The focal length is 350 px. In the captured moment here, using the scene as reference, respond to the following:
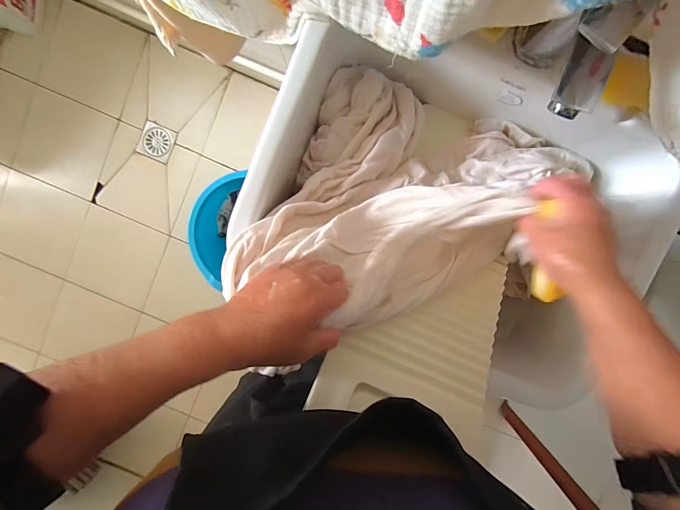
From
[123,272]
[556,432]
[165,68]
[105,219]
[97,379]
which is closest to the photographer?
[97,379]

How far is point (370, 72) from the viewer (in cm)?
49.2

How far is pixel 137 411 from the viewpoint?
254 millimetres

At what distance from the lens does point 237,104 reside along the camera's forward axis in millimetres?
1173

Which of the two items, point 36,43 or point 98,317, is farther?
point 98,317

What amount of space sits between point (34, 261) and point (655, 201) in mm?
1866

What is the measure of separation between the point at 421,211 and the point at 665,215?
292mm

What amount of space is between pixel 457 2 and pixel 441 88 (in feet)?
0.904

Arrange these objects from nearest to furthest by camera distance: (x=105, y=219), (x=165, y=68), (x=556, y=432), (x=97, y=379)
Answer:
(x=97, y=379)
(x=556, y=432)
(x=165, y=68)
(x=105, y=219)

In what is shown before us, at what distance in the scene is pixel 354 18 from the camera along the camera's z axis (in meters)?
0.340

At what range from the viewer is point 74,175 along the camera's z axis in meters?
1.185

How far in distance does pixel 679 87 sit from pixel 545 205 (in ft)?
0.439

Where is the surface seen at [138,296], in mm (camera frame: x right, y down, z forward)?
(-844, 172, 1451)

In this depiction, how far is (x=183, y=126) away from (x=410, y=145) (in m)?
0.965

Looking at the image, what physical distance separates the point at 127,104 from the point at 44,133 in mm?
307

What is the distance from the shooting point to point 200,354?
10.33 inches

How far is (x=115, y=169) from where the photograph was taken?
1.193 m

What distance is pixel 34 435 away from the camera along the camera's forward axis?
0.218 m

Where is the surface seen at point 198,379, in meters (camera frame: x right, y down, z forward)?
(-0.109, 0.096, 0.269)

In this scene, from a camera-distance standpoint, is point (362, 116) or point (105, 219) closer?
point (362, 116)

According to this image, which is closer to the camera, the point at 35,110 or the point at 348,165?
the point at 348,165

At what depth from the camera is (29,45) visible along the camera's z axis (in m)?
1.148

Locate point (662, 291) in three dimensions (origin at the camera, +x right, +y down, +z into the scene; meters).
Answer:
(0.798, 0.090, 0.860)
